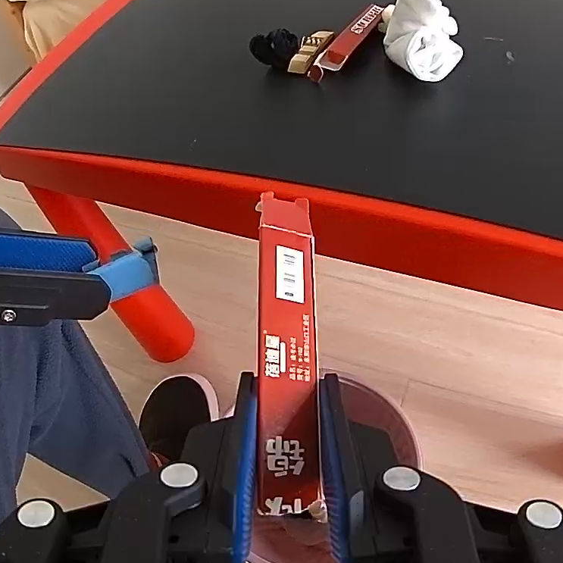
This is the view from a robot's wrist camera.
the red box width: 1.5cm
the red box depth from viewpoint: 10.5cm
